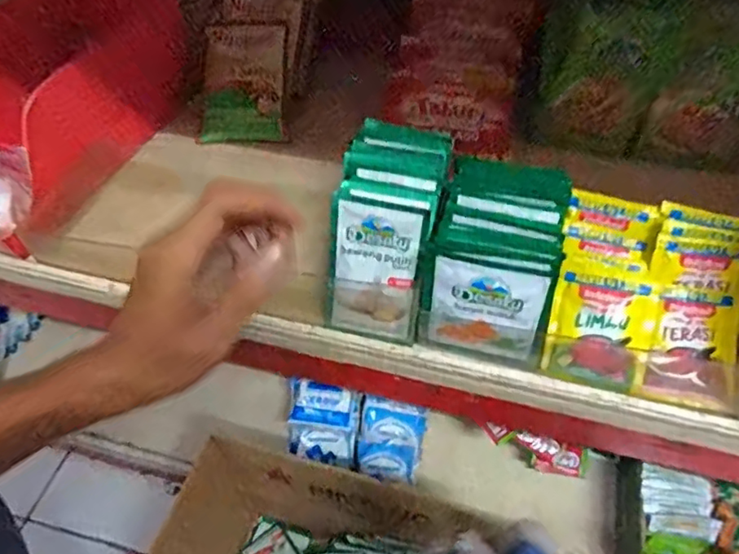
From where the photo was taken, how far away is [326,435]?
741mm

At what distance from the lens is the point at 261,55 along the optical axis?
0.562m

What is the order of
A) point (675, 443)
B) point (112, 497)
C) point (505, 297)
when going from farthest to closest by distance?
1. point (112, 497)
2. point (675, 443)
3. point (505, 297)

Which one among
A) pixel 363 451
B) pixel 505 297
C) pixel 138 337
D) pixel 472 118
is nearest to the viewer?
pixel 138 337

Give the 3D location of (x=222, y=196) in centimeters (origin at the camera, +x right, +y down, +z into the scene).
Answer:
(-7.5, -4.1, 30.1)

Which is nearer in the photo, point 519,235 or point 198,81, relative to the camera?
point 519,235

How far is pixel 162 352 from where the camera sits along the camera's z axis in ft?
1.032

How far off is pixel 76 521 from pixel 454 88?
0.773 metres

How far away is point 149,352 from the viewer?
316 mm

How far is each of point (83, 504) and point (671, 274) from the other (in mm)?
831

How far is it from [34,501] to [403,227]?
749 millimetres

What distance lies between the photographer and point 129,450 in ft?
2.694

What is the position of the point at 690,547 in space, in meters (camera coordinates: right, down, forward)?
(0.361, 0.303, 0.639)

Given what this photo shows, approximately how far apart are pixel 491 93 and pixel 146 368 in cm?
39.6

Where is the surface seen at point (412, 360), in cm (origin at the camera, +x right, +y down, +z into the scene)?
(3.1, 5.9, 40.8)

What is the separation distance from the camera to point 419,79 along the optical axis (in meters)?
0.551

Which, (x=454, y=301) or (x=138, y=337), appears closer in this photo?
(x=138, y=337)

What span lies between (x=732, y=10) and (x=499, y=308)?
1.249 feet

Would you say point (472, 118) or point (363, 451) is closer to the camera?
point (472, 118)

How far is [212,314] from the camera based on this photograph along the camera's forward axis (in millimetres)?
306

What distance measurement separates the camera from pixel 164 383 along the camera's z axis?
1.066ft

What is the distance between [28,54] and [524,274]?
1.397ft

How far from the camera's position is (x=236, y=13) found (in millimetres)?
595
